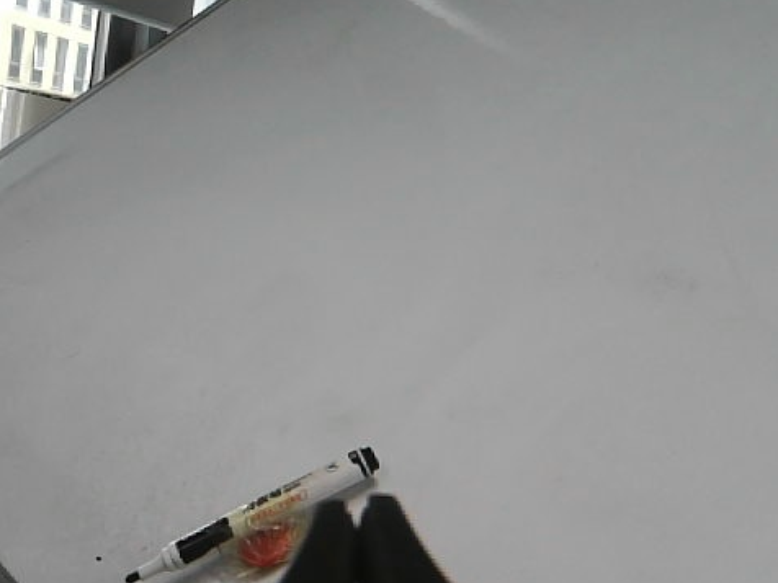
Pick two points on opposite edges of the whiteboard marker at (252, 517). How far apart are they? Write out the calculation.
Physical size ≈ 14.6 cm
Edges: (126, 581), (374, 457)
Size in the image = √((374 - 126)² + (581 - 457)²) = 277 px
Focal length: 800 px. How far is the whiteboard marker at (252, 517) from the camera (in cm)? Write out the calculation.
Depth = focal length · physical size / size in the image = 800 · 14.6 / 277 = 42.2 cm
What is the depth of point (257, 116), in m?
0.791
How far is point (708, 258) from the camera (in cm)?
44.5
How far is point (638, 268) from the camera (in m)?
0.459
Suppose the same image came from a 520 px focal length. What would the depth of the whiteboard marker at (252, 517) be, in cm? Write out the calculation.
Depth = focal length · physical size / size in the image = 520 · 14.6 / 277 = 27.4 cm
